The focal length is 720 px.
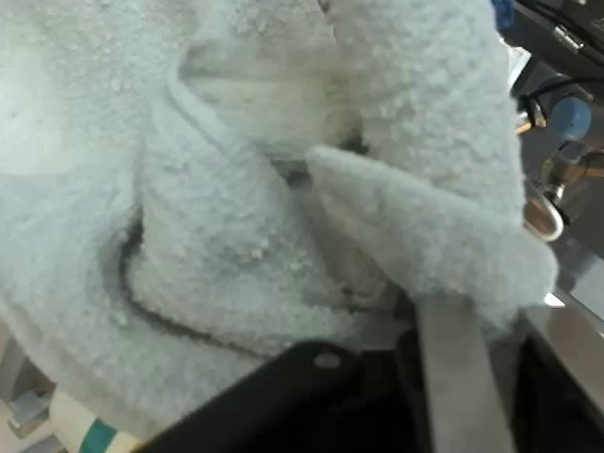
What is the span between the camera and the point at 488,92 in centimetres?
13.5

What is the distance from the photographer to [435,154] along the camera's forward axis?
0.136 metres

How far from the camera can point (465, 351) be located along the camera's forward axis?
4.46 inches

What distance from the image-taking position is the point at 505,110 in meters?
0.137

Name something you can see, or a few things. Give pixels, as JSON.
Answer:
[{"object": "white towel", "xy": [221, 187]}]

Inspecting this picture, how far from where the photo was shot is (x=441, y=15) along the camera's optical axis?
5.23 inches

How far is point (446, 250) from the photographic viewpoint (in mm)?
133

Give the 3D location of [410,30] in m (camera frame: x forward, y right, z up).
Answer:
(0.133, 0.020, 0.037)

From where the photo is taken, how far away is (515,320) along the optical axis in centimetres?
13.4

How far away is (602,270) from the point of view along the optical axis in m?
3.377
